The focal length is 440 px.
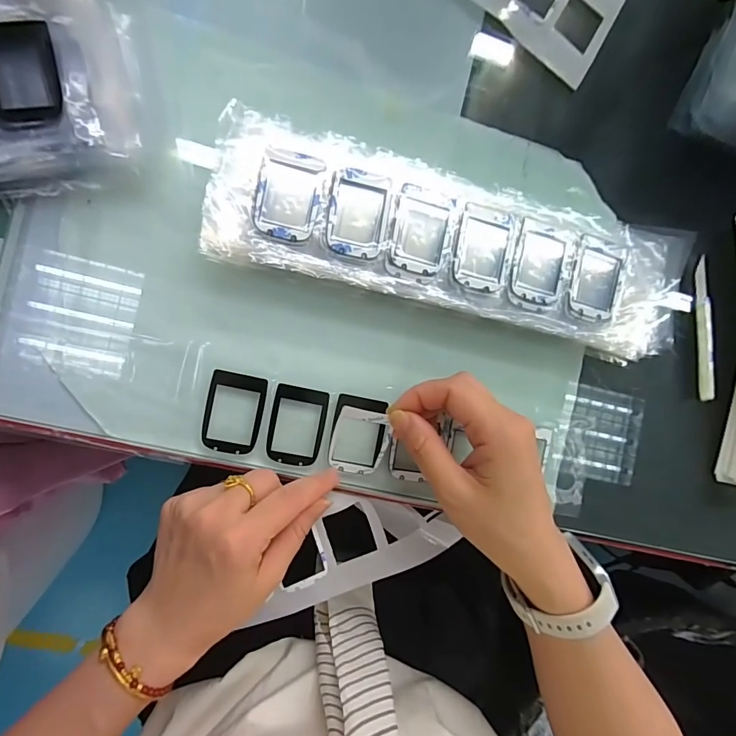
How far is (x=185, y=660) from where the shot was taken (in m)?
0.229

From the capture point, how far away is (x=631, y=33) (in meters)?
0.436

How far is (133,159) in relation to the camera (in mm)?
260

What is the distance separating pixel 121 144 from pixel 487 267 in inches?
9.23

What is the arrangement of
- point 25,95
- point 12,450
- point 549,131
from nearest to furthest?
point 25,95 < point 12,450 < point 549,131

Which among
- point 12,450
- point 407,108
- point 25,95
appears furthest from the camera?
point 12,450

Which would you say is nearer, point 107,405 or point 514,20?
point 107,405

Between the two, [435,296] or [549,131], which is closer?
[435,296]

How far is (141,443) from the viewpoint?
10.29 inches

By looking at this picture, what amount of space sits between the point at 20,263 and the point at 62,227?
33 mm

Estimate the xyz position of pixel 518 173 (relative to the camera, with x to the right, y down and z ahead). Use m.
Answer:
(0.106, -0.139, 0.348)

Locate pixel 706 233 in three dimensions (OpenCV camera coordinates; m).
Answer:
(0.256, -0.100, 0.379)

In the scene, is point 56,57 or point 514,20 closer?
point 56,57

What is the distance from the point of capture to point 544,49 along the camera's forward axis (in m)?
0.354

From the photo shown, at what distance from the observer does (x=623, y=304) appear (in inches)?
12.64

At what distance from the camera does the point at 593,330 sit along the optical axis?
1.034 feet

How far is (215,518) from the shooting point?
0.222 m

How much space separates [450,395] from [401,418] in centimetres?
3.3

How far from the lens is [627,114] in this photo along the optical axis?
0.438 metres

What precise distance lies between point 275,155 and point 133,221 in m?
0.098

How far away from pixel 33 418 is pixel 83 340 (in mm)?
57

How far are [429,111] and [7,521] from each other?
1.761 feet

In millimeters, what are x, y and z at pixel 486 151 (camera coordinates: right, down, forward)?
(81, -155, 343)
